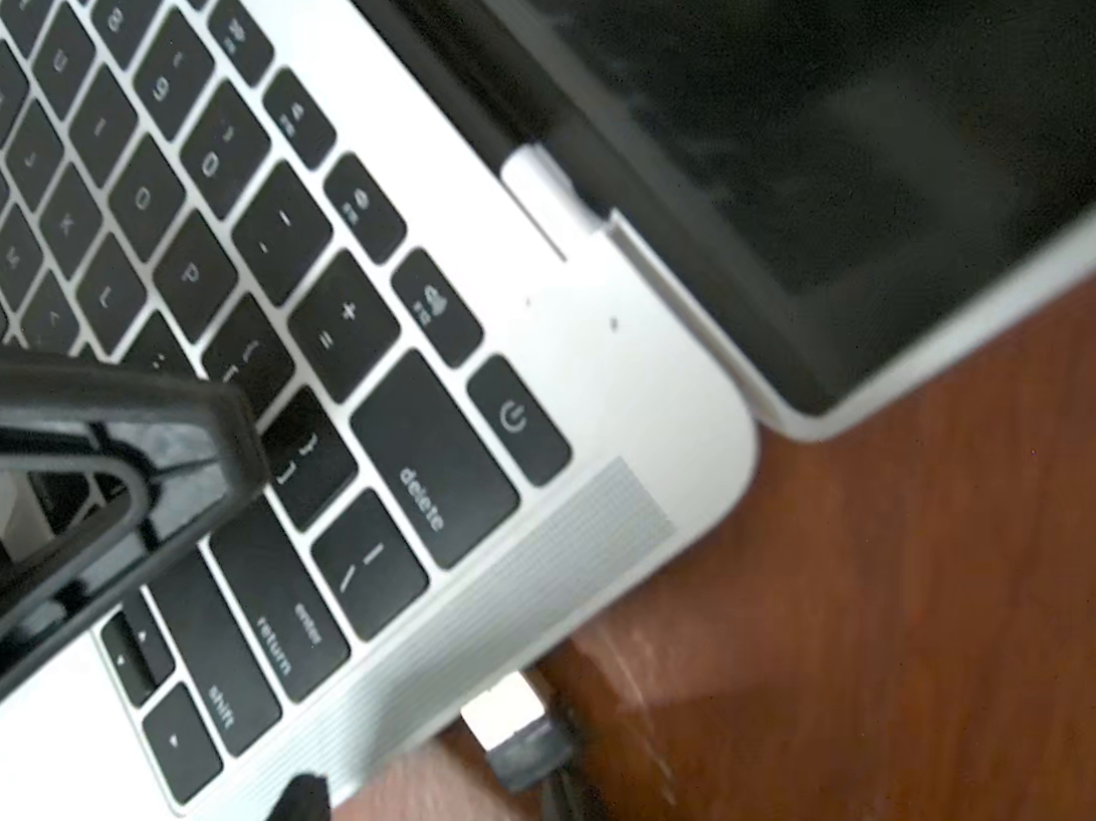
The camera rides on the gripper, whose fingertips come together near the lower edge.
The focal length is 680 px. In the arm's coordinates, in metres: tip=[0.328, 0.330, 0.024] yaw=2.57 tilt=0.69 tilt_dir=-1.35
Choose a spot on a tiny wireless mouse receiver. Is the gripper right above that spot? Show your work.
Tiny wireless mouse receiver: pixel (515, 725)
Going straight down, the gripper lands at: (493, 786)
Gap right in the image ≈ 0.006 m
Gap up in the image ≈ 0.012 m
Image right, in the arm's axes = (cos(yaw), sin(yaw)) = (cos(2.57), sin(2.57)) = (-0.841, 0.541)
Image up, in the arm's axes = (-sin(yaw), cos(yaw)) = (-0.541, -0.841)
Move = gap right · image right + gap up · image up = 0.006 · (-0.841, 0.541) + 0.012 · (-0.541, -0.841) = (-0.012, -0.007) m
Target = tip + move = (0.328, 0.330) + (-0.012, -0.007) = (0.316, 0.323) m
Distance to move = √((-0.012)² + (-0.007)²) = 0.014 m
Lined up (within 0.02 m)? 0.014 < 0.02, so yes
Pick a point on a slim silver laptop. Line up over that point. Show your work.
Slim silver laptop: pixel (619, 326)
Going straight down, the gripper lands at: (493, 786)
Gap right in the image ≈ 0.022 m
Gap up in the image ≈ 0.064 m
Image right, in the arm's axes = (cos(yaw), sin(yaw)) = (cos(2.57), sin(2.57)) = (-0.841, 0.541)
Image up, in the arm's axes = (-sin(yaw), cos(yaw)) = (-0.541, -0.841)
Move = gap right · image right + gap up · image up = 0.022 · (-0.841, 0.541) + 0.064 · (-0.541, -0.841) = (-0.053, -0.042) m
Target = tip + move = (0.328, 0.330) + (-0.053, -0.042) = (0.275, 0.288) m
Distance to move = √((-0.053)² + (-0.042)²) = 0.068 m
Lined up already (within 0.02 m)? 0.068 ≥ 0.02, so no
